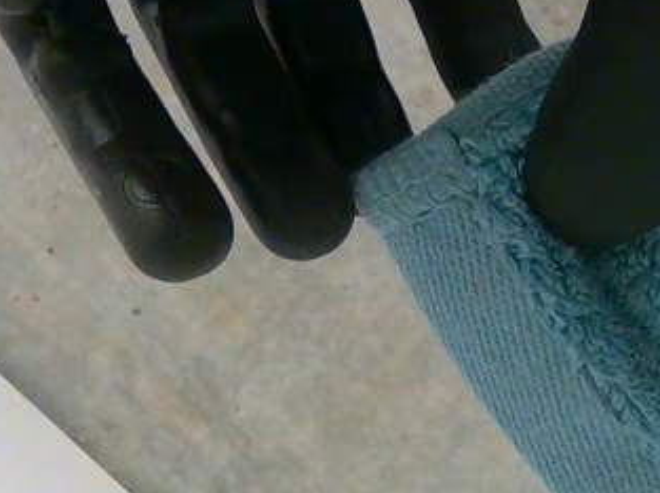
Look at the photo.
Taking depth into account, what's the distance between pixel 243,319 and pixel 270,418 in centimetres?
Answer: About 9.0cm
Given 52cm, is the floor seen at 249,386 nearer the camera than that? True or false? Write 'NOT_FOUND' for anything that's not in the picture.
Answer: False
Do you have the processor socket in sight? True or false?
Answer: False
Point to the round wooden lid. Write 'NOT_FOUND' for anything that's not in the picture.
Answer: NOT_FOUND
